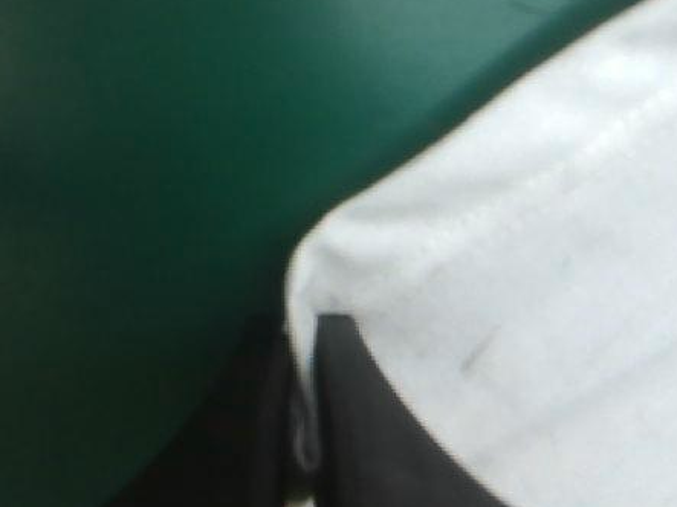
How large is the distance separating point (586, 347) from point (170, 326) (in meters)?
0.066

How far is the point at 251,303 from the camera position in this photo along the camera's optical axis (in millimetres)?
116

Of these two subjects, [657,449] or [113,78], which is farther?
[657,449]

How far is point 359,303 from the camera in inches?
4.61

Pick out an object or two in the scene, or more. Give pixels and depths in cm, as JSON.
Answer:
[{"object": "hem", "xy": [489, 222], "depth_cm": 11.5}]

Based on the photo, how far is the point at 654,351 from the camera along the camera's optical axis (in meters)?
0.129

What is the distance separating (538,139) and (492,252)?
19mm

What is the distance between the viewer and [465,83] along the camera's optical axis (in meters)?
0.102

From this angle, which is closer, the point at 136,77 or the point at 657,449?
the point at 136,77

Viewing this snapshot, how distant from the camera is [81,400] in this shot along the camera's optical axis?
121mm

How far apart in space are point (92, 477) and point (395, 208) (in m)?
0.068

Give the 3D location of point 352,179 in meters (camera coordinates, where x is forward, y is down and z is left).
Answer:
(0.107, -0.011, -0.002)

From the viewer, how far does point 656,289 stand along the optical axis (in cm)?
12.3

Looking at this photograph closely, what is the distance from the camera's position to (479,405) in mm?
129

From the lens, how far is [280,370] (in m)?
0.100

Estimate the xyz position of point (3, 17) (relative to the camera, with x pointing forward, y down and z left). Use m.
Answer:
(0.091, -0.030, 0.042)
